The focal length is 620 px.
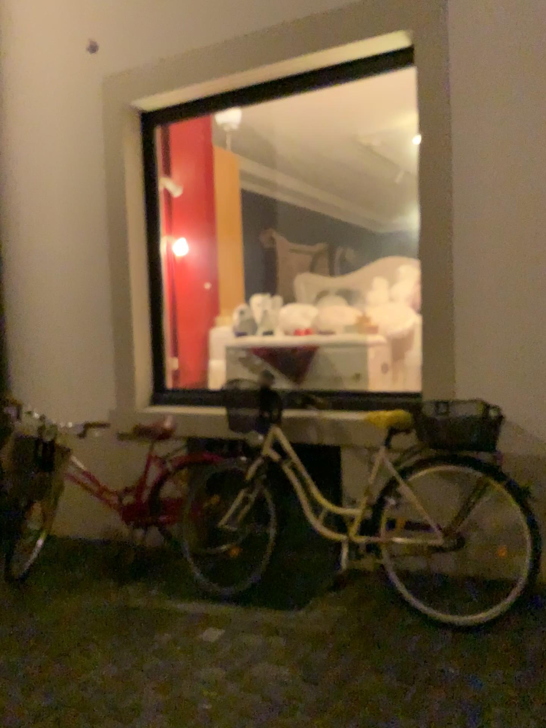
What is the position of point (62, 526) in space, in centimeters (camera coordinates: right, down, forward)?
(-142, 115, 417)

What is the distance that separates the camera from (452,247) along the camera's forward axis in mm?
2951

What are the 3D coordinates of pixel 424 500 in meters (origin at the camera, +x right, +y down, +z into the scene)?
(0.74, 0.70, 2.99)

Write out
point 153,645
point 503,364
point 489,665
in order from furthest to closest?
point 503,364
point 153,645
point 489,665

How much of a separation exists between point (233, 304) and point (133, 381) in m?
0.86

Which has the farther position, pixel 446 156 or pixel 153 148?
pixel 153 148

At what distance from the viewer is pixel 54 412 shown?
14.2 feet

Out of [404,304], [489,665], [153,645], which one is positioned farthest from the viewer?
[404,304]

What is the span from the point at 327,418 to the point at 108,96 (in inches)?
97.6

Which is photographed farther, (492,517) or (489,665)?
(492,517)

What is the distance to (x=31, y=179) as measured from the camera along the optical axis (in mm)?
4281

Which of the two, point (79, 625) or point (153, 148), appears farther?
point (153, 148)

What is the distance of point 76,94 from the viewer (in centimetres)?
405

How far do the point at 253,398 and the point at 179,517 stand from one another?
2.88ft

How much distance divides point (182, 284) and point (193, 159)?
96 centimetres

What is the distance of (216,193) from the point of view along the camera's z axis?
432 cm

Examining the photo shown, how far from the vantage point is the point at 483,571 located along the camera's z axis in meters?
2.79

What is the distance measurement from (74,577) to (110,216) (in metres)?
2.21

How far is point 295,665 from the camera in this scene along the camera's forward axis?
2.41 meters

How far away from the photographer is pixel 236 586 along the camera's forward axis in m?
3.11

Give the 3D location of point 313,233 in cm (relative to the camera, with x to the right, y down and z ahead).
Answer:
(24, -71, 356)

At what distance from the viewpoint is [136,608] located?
3.05 metres

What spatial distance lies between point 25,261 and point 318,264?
7.11ft
